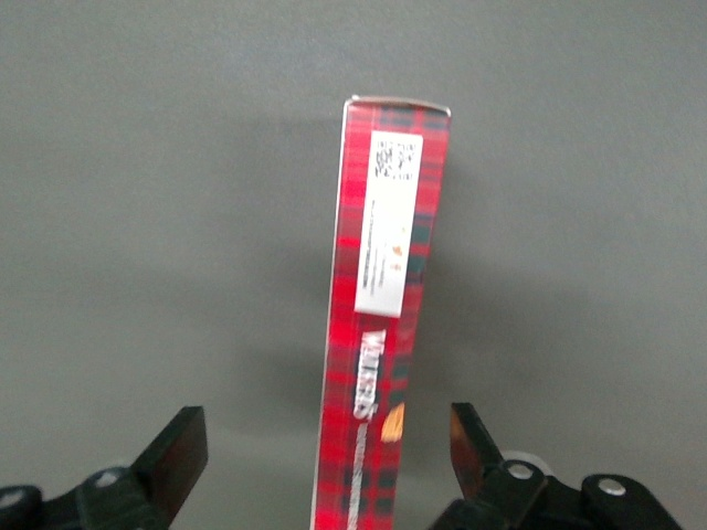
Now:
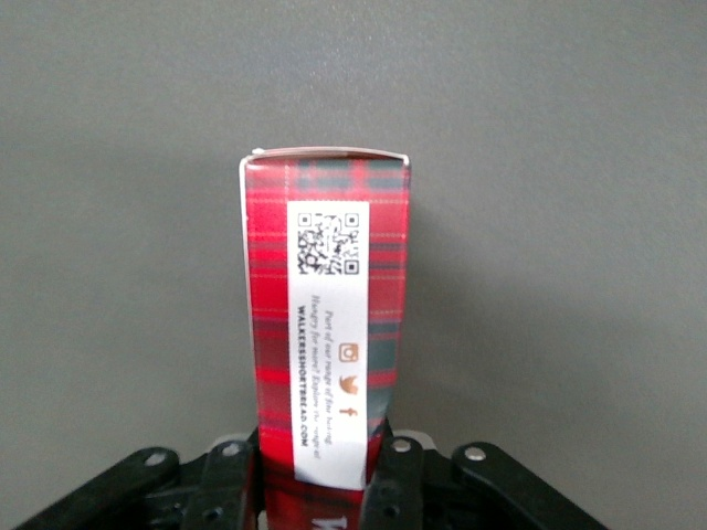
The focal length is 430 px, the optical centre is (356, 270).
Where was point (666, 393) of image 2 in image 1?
[631, 284]
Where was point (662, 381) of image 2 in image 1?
[628, 275]
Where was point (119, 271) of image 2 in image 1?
[191, 212]
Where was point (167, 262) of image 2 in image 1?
[230, 202]
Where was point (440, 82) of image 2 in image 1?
[444, 42]
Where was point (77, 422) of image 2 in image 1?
[161, 340]
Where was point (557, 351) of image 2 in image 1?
[545, 256]
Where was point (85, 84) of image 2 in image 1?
[158, 59]
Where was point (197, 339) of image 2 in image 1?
[256, 264]
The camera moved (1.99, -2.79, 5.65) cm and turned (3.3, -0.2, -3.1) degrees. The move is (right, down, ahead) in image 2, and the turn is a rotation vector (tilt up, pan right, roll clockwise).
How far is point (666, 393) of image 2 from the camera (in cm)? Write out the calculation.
Same point in image 1: (631, 284)
Lens distortion: small
Without the rotation = (631, 284) rotated by (-3.3, 0.2, 3.1) degrees = (633, 324)
Parallax in y = 324 - 393 = -69 px
Pixels from centre = 324 - 270 = 54 px
Depth = (focal length * move down - pixels from centre * move ahead) / parallax = (430 * (-2.79) - 54 * 5.65) / (-69) = (-1199.7 - 305.1) / (-69) = -1504.8 / (-69) = 21.8 cm
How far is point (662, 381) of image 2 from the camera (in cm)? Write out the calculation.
Same point in image 1: (628, 275)
Lens distortion: small
Without the rotation = (628, 275) rotated by (-3.3, 0.2, 3.1) degrees = (630, 315)
Parallax in y = 315 - 381 = -66 px
Pixels from centre = 315 - 270 = 45 px
Depth = (focal length * move down - pixels from centre * move ahead) / parallax = (430 * (-2.79) - 45 * 5.65) / (-66) = (-1199.7 - 254.25) / (-66) = -1453.95 / (-66) = 22.0 cm
